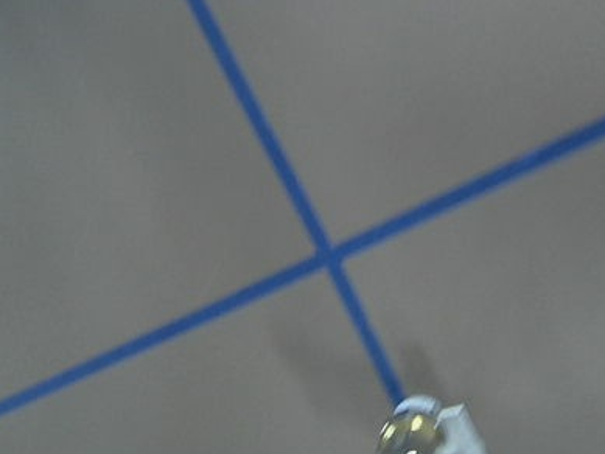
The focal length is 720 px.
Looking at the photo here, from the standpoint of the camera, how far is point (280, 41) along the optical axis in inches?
16.78

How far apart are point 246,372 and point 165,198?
12.4 centimetres

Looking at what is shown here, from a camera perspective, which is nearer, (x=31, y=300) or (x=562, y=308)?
(x=562, y=308)

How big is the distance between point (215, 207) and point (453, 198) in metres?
0.15

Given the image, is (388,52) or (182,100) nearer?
(388,52)

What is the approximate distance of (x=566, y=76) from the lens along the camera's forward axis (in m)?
0.39

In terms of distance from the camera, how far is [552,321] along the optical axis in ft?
1.34

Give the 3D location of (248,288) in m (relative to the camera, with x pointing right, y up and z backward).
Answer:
(-0.035, -0.039, -0.459)

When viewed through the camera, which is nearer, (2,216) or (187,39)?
(187,39)

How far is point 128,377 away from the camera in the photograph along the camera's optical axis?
1.617ft

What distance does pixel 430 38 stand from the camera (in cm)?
40.2

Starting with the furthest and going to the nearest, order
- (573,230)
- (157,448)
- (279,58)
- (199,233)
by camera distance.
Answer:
(157,448) > (199,233) > (279,58) > (573,230)

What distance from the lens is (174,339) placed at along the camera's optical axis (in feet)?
1.57

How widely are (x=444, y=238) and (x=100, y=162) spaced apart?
0.745 feet

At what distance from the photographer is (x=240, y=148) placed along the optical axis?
444 mm

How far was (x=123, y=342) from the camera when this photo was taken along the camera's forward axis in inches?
19.28

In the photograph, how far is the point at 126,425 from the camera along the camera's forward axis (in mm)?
499

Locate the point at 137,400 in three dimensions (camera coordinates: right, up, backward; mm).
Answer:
(-112, -118, -494)

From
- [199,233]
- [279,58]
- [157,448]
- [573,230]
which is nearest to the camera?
[573,230]

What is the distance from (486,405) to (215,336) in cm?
17.4

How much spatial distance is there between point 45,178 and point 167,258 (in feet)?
0.33

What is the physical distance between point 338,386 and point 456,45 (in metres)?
0.22

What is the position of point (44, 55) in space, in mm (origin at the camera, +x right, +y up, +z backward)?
(-169, 113, -470)
